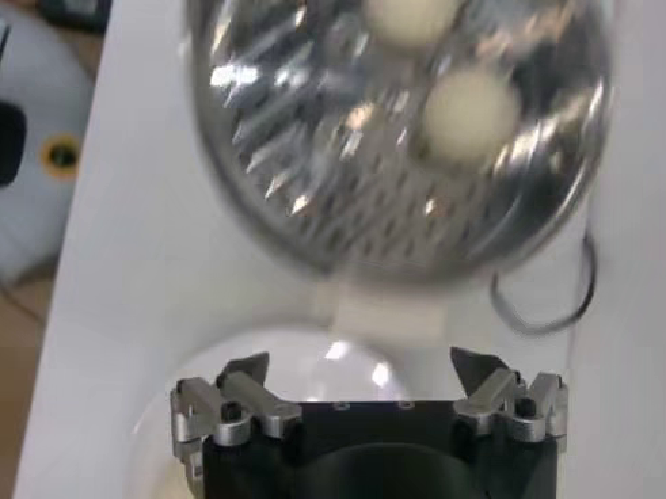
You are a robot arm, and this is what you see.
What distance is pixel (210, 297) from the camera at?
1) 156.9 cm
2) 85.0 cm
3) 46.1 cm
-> 3
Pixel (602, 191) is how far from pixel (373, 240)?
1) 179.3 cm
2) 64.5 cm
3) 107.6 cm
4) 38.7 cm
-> 4
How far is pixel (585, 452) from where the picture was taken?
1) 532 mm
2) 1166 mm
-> 1
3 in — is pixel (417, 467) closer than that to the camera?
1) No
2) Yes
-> 1
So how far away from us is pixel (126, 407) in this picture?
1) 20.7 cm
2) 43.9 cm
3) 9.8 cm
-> 2
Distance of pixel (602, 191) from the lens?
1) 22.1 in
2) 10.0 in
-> 1
